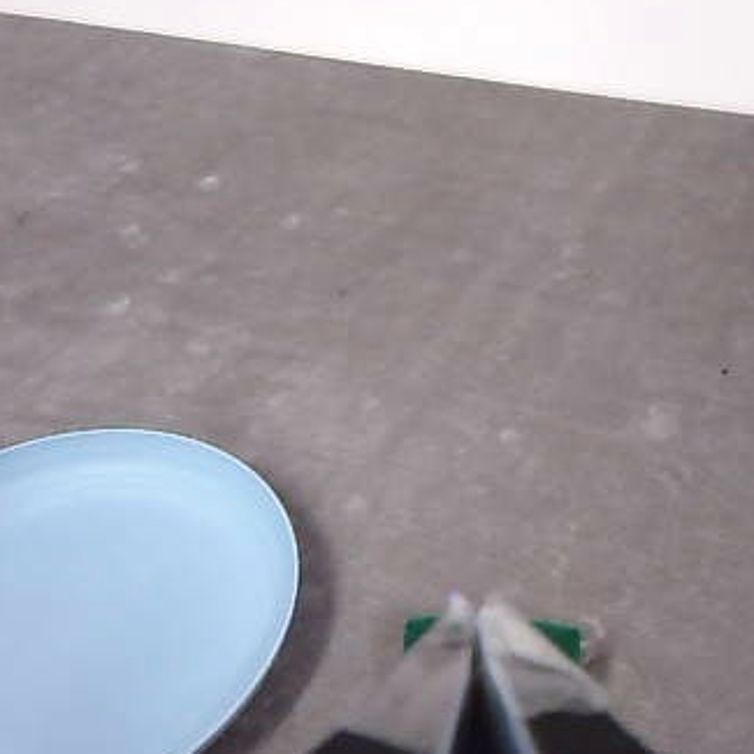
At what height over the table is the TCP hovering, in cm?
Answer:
25.1 cm
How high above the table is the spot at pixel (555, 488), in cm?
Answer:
0.0 cm
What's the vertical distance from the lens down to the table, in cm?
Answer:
36.1 cm
